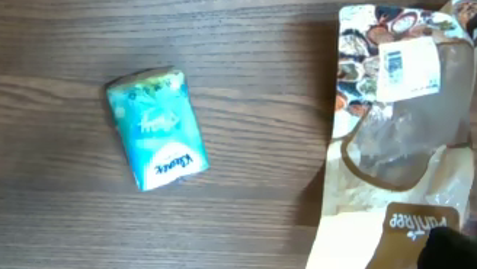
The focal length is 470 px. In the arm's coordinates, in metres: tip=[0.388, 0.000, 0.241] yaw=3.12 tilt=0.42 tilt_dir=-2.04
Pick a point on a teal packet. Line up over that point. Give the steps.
Teal packet: at (150, 101)
Spot straight below the gripper: (128, 107)
Offset right in the picture ≈ 0.014 m
Offset up in the picture ≈ 0.003 m
Picture right, in the arm's axes = (cos(yaw), sin(yaw)) = (cos(3.12), sin(3.12)) = (-1.000, 0.022)
Picture up, in the arm's axes = (-sin(yaw), cos(yaw)) = (-0.022, -1.000)
Move = offset right × picture right + offset up × picture up = 0.014 × (-1.000, 0.022) + 0.003 × (-0.022, -1.000) = (-0.014, -0.003) m
New position = tip + move = (0.388, 0.000) + (-0.014, -0.003) = (0.374, -0.003) m
Distance to move = √((-0.014)² + (-0.003)²) = 0.014 m
Already lined up (within 0.02 m)? 0.014 < 0.02, so yes
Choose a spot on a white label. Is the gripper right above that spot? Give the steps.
White label: at (409, 66)
Spot straight below the gripper: (128, 107)
Offset right in the picture ≈ 0.191 m
Offset up in the picture ≈ 0.027 m
Picture right, in the arm's axes = (cos(yaw), sin(yaw)) = (cos(3.12), sin(3.12)) = (-1.000, 0.022)
Picture up, in the arm's axes = (-sin(yaw), cos(yaw)) = (-0.022, -1.000)
Move = offset right × picture right + offset up × picture up = 0.191 × (-1.000, 0.022) + 0.027 × (-0.022, -1.000) = (-0.192, -0.023) m
New position = tip + move = (0.388, 0.000) + (-0.192, -0.023) = (0.196, -0.023) m
Distance to move = √((-0.192)² + (-0.023)²) = 0.193 m
Lined up (within 0.02 m)? 0.193 ≥ 0.02, so no
